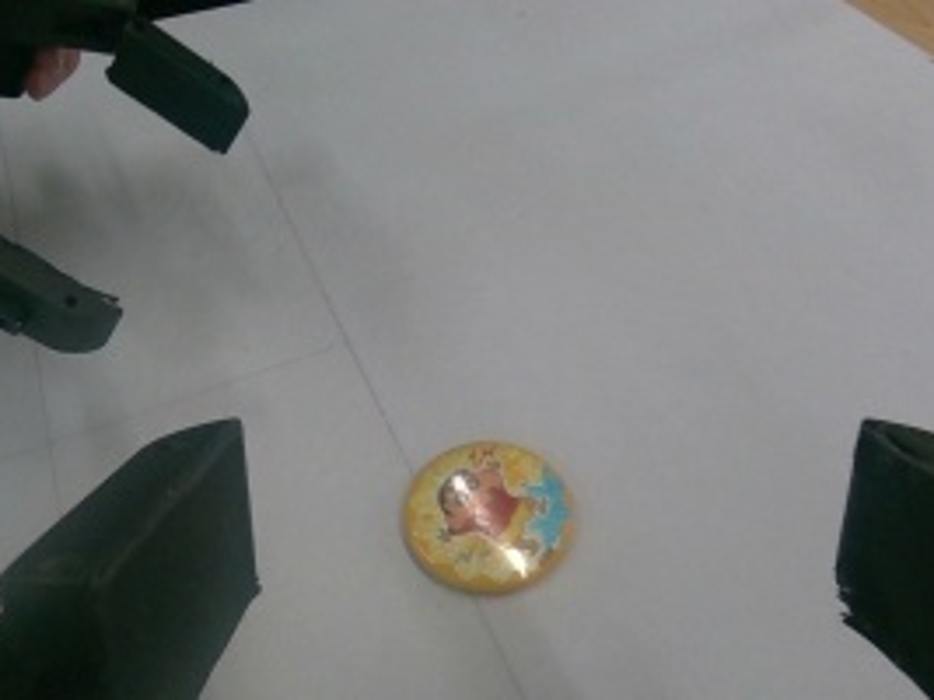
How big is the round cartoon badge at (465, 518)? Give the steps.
Real size ~ 4.4 cm
Edges: (404, 518), (571, 518)
Size in pixels = 571 - 404 = 167 px
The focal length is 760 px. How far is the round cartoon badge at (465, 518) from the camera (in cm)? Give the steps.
Depth = focal length * real size / size in pixels = 760 * 4.4 / 167 = 20.0 cm
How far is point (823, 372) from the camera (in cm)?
23.1
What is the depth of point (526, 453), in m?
0.209
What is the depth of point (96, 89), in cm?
33.0
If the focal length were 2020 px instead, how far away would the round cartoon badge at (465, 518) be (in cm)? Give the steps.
Depth = focal length * real size / size in pixels = 2020 * 4.4 / 167 = 53.2 cm
